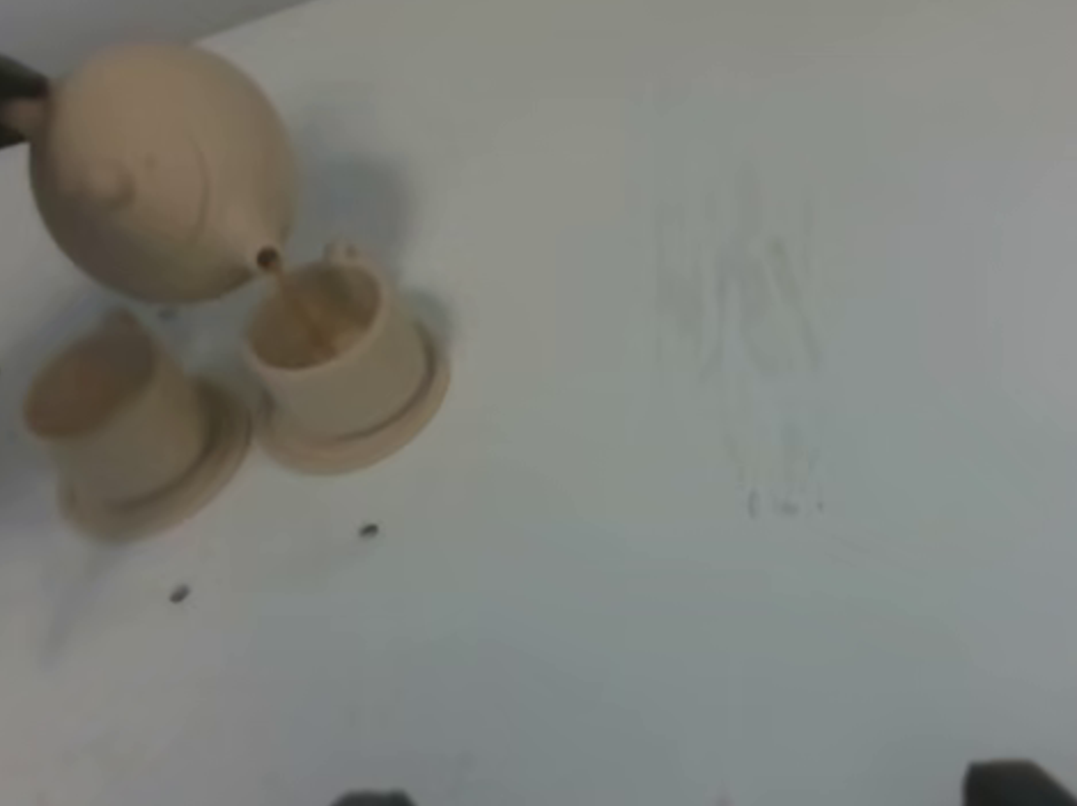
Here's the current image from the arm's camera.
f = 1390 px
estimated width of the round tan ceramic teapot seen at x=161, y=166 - 3.3 inches
